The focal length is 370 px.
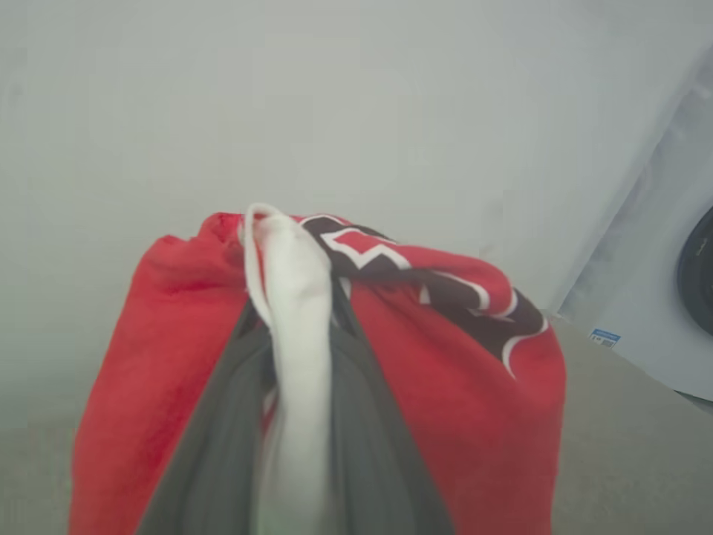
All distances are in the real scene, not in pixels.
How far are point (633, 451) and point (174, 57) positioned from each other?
61.4 cm

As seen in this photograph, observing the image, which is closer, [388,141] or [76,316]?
[76,316]

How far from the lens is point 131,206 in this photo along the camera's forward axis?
1.155 feet

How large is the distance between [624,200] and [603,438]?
2.141 ft

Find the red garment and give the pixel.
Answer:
(476,402)

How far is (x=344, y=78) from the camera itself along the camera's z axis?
0.404 m

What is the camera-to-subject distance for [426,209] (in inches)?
22.48

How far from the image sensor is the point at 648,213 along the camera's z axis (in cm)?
88.2

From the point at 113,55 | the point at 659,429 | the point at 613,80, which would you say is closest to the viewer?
the point at 113,55

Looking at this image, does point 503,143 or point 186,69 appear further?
point 503,143

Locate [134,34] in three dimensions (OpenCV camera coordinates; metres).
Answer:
(-0.195, -0.206, 0.285)

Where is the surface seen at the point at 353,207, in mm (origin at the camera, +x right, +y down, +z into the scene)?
(-6, -82, 499)

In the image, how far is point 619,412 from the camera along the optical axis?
46.7 centimetres

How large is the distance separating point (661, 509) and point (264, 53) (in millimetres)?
577

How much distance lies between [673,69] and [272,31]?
0.791 m

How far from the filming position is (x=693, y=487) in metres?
0.390

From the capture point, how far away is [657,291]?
3.161 feet

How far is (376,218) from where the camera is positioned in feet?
1.745
